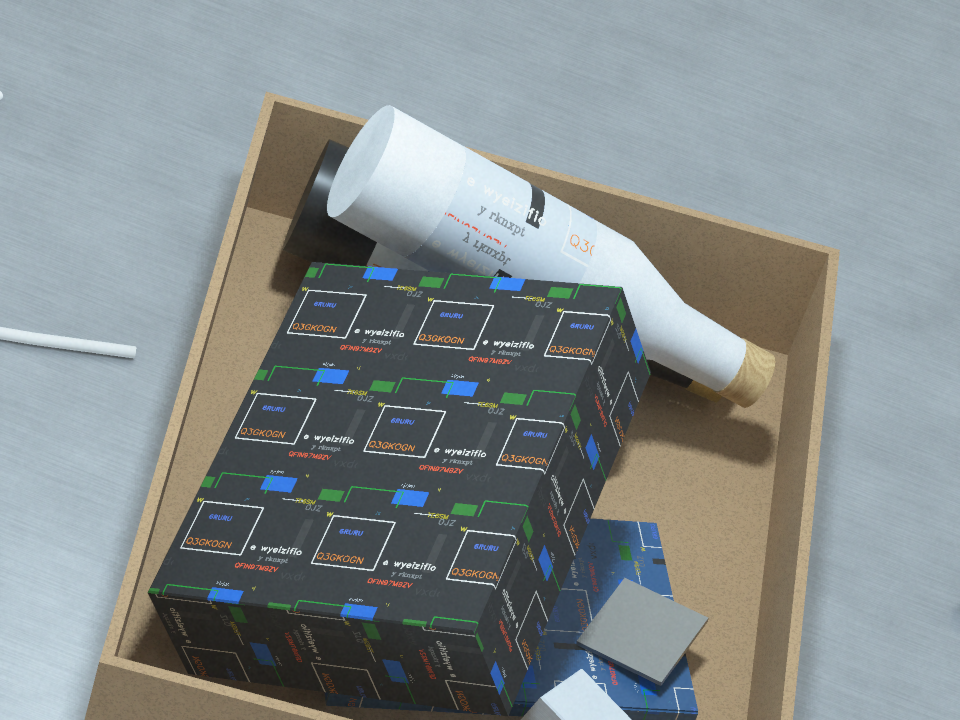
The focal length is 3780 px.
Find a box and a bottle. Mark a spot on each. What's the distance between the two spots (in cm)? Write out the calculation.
Box: pixel (404, 486), depth ~ 166.2 cm
Bottle: pixel (523, 239), depth ~ 178.6 cm
Gap across the image ~ 12.5 cm
Depth gap = 178.6 - 166.2 = 12.4 cm
Distance = sqrt(gap across the image**2 + depth gap**2) = sqrt(12.5**2 + 12.4**2) = 17.6 cm
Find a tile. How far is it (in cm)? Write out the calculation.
Location: (642, 631)
Edges: (600, 610), (684, 651)
Size in the image = sqrt((684 - 600)**2 + (651 - 610)**2) = 93 px
Physical size ~ 4.4 cm
Depth = focal length * physical size / size in the image = 3780 * 4.4 / 93 = 178.8 cm
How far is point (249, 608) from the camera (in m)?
1.640
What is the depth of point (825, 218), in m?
2.048
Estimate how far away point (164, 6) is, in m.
2.045
